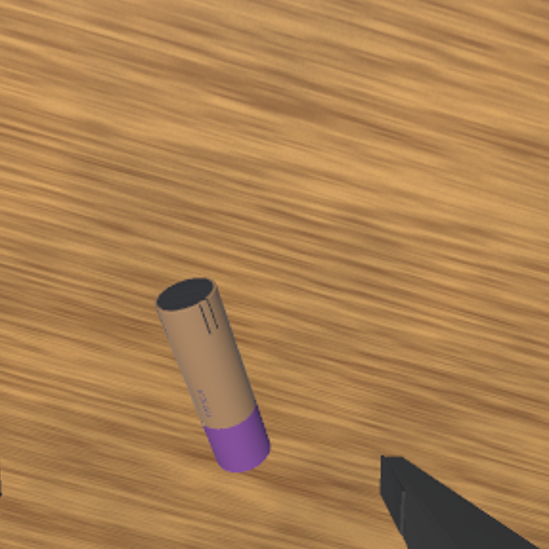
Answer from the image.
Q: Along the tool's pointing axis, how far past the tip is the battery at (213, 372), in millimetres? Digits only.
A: 39
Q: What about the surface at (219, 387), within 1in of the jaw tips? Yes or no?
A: No
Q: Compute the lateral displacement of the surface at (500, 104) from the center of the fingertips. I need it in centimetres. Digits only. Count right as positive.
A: +8.4
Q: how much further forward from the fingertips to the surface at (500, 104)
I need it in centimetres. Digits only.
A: 2.2
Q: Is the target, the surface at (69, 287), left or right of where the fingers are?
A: left
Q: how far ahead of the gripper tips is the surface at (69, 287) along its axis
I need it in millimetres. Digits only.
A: 58
